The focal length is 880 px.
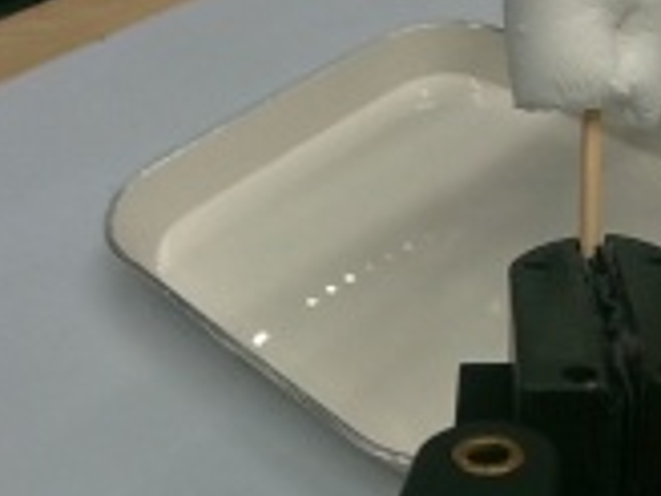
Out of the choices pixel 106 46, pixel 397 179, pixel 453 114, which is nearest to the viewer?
pixel 397 179

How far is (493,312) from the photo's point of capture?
0.230 metres

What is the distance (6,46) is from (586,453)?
1.349ft

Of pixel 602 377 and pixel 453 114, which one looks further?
pixel 453 114

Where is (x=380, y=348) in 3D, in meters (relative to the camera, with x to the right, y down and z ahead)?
(0.014, 0.026, 0.227)

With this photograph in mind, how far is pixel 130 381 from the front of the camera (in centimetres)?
23.7

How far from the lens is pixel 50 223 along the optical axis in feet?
0.961

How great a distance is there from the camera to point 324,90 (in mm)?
299

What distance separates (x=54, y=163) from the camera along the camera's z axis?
1.043 ft

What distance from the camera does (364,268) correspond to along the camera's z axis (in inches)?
9.86

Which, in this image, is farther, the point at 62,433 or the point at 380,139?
the point at 380,139

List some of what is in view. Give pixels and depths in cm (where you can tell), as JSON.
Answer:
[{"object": "white square tray", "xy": [139, 219], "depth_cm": 26.7}, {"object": "thin wooden skewer", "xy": [590, 187]}]

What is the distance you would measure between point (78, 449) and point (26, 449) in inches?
0.51

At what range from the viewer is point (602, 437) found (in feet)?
0.239

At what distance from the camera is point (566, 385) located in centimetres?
7.4

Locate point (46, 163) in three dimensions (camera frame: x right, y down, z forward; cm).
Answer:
(-9.3, -2.8, 31.9)

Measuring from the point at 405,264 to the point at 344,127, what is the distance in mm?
73

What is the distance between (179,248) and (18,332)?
4.8cm
